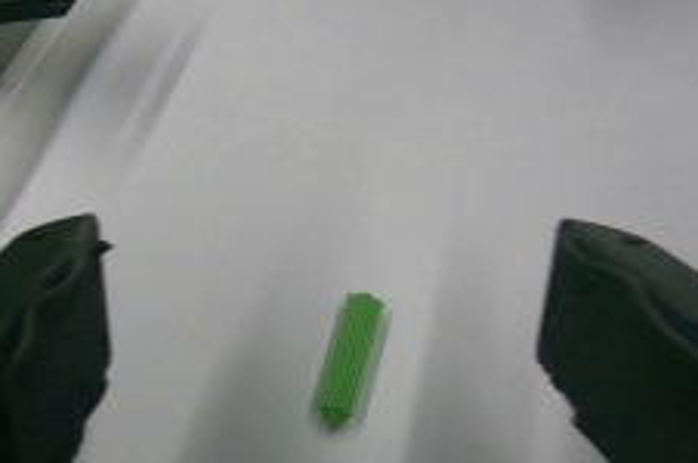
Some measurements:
how wide would u say the green peg is
Use meters. No need to be exact. Tell me briefly.
=> 0.01 metres or so.
How much length does the green peg have? Use meters. No need to be exact. Tell me briefly.
=> 0.03 metres.
What's the distance from my viewpoint to the green peg? Use meters. No need to be exact. Answer in a sentence.
=> It's about 0.12 metres away.
